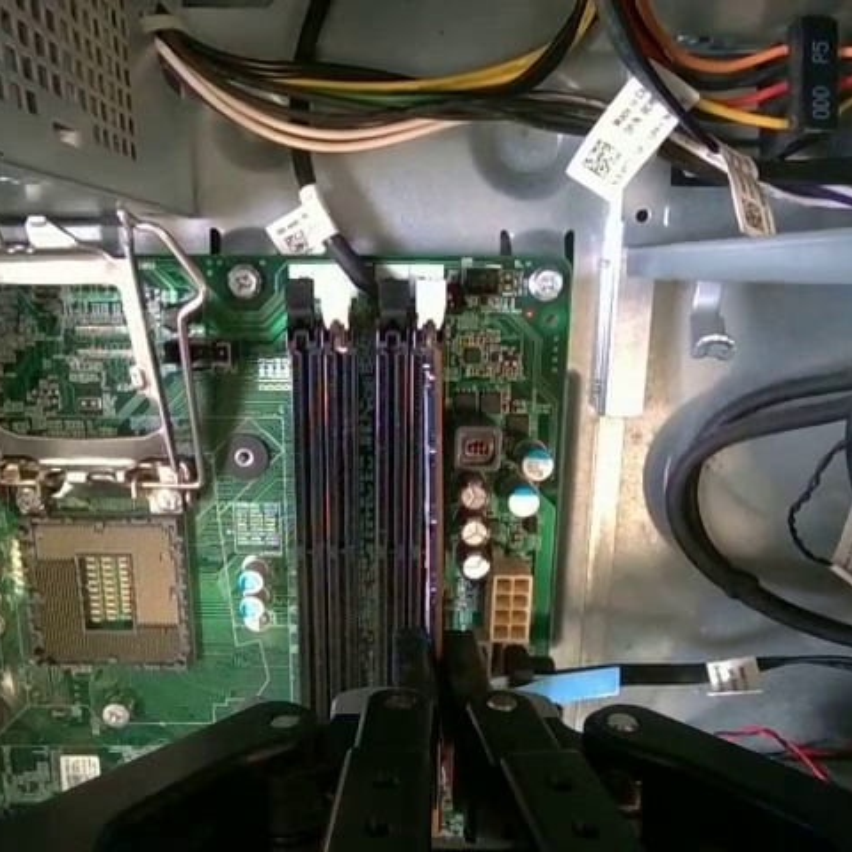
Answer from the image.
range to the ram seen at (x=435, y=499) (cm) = 16.7
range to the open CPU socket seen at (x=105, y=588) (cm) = 18.4
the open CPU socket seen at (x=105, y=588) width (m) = 0.041
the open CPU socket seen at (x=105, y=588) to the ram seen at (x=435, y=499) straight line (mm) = 91
